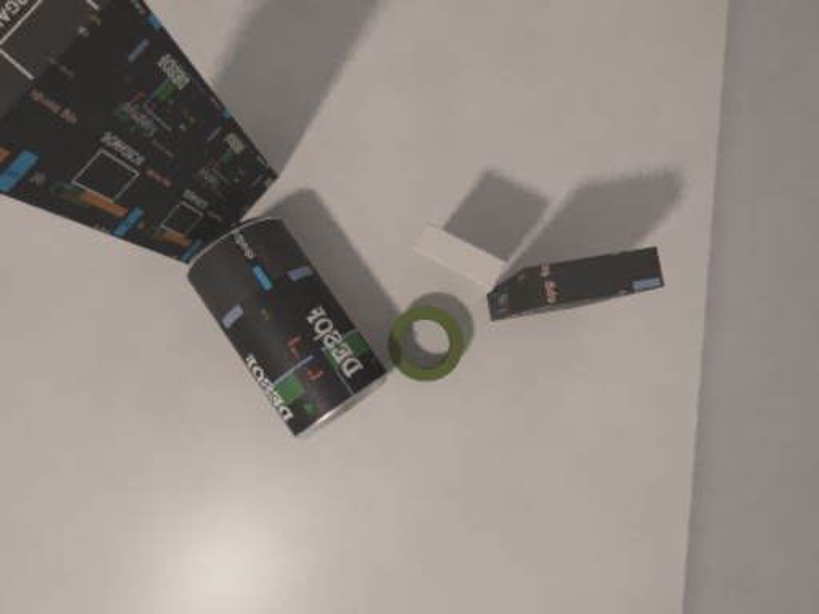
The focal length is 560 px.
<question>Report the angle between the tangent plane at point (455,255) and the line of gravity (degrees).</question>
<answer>90</answer>
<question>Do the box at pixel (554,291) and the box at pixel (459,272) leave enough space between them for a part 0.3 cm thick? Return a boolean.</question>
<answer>true</answer>
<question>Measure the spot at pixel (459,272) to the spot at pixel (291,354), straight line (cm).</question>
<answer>10.2</answer>
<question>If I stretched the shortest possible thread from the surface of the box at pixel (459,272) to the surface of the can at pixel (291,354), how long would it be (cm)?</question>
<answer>4.9</answer>
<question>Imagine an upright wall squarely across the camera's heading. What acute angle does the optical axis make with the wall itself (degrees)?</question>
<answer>4</answer>
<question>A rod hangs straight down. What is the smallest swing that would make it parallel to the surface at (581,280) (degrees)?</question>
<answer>90</answer>
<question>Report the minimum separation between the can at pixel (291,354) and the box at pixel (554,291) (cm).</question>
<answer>7.4</answer>
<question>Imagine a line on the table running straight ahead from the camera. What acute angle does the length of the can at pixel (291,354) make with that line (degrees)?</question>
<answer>35</answer>
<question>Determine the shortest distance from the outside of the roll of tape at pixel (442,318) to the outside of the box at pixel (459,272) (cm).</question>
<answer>1.4</answer>
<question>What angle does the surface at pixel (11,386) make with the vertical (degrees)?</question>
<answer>90</answer>
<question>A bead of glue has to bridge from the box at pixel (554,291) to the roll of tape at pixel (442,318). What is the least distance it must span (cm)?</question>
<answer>2.2</answer>
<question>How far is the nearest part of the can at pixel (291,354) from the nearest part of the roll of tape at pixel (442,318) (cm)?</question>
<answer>0.8</answer>
